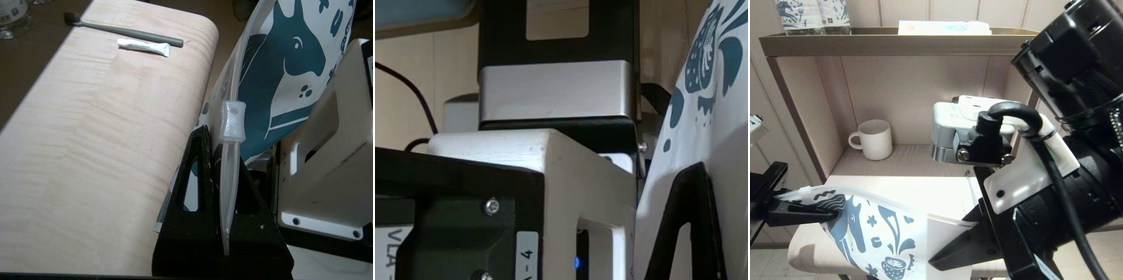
What's nearer the camera in this picture, pixel [566, 88] or pixel [593, 220]? Tell me briefly.

Pixel [593, 220].

For this image, determine the depth of pixel [463, 48]. Report lengths in centimetres. Tell me briefly.

Around 132.1 cm.

How much distance lies between pixel [547, 76] and pixel [566, 88], point to point? Report lengths in centimetres. Tell me briefly.

Straight line: 2.1 cm.

Please give distance of pixel [463, 48] from pixel [613, 261]. Report lengths in centimetres. Tell me briefly.

roughly 100.3 cm

Can you tell if pixel [547, 76] is closer to the camera than pixel [443, 149]? Reply YES or NO.

NO

